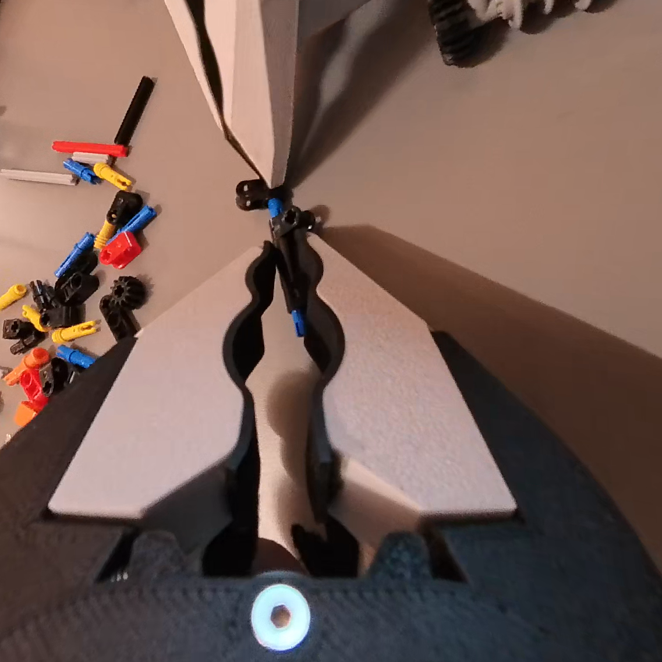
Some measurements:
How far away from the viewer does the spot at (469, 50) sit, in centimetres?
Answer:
Roughly 13.3 centimetres.
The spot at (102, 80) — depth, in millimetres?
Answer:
I'd estimate 200 millimetres.
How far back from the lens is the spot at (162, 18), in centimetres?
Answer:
That's 19.0 centimetres.
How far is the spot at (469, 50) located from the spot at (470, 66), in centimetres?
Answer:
I get 0.5 centimetres.
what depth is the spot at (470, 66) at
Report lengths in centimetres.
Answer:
13.8 centimetres or so.
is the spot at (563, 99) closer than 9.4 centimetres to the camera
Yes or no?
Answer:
No.
